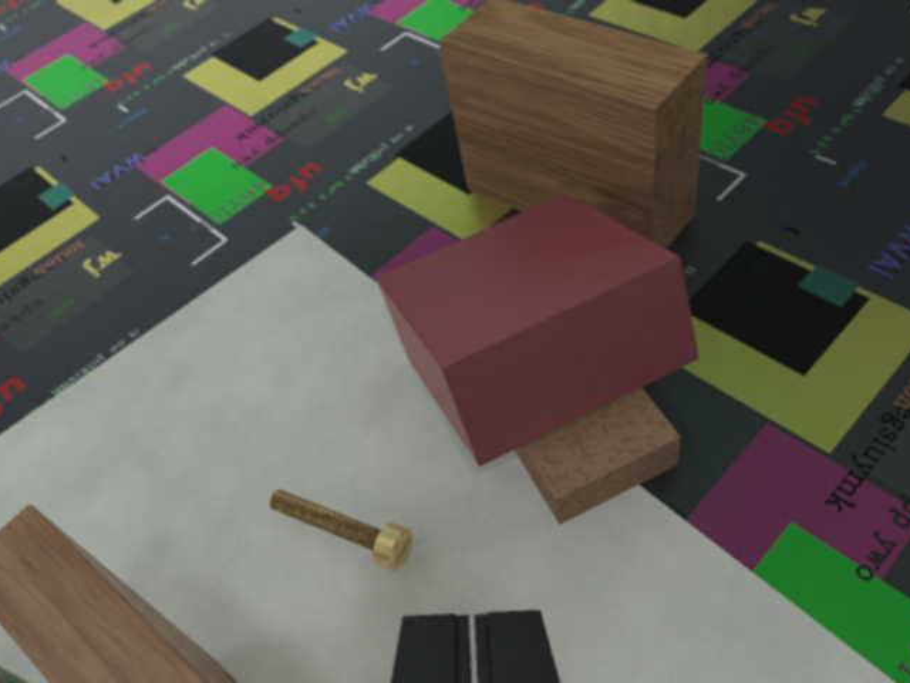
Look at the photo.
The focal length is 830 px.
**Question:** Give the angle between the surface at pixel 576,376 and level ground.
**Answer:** around 69 deg

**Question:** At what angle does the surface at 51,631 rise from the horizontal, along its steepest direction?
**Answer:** around 0 deg

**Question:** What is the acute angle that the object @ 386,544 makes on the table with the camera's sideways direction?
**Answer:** around 26 deg

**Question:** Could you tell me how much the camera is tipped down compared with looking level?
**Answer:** around 50 deg

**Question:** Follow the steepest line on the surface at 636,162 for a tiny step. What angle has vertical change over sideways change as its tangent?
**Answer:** around 90 deg

